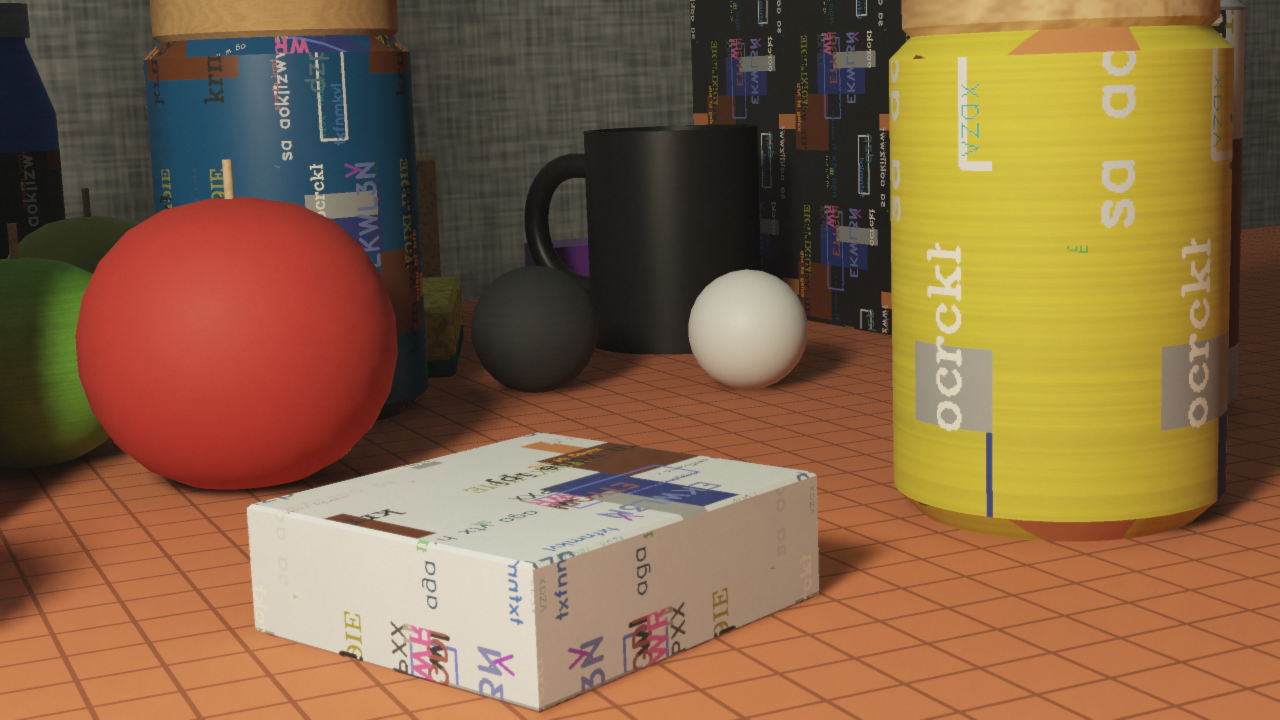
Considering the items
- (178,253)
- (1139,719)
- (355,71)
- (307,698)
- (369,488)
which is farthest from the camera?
(355,71)

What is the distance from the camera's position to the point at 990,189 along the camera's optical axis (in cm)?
37.5

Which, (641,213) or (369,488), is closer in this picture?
(369,488)

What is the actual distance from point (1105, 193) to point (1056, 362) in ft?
0.12

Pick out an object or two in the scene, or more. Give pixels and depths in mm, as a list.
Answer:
- jar [1061,264]: 372 mm
- box [534,563]: 290 mm

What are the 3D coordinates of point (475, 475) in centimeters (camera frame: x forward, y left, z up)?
(35.6, 3.3, -2.3)

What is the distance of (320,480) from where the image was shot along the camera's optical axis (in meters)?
0.47

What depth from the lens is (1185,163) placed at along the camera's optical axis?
0.37 metres

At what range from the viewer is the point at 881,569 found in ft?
1.22

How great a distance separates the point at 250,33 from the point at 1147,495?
29.4 cm

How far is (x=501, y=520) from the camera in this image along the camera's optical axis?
0.32m

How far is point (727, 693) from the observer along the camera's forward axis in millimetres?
300

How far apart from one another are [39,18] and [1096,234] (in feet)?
2.72

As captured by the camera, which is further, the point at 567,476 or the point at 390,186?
the point at 390,186

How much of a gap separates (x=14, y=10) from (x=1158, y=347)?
1.585ft

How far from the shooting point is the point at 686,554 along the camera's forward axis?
0.32 m

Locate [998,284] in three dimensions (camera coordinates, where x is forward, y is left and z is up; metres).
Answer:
(0.378, -0.077, 0.016)

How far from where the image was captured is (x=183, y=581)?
14.98 inches
